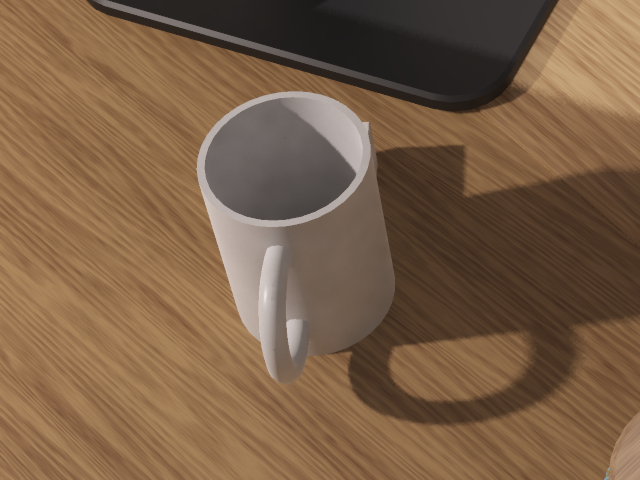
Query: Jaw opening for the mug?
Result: That'd be about 0.064 meters.
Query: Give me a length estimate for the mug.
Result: About 0.106 meters.
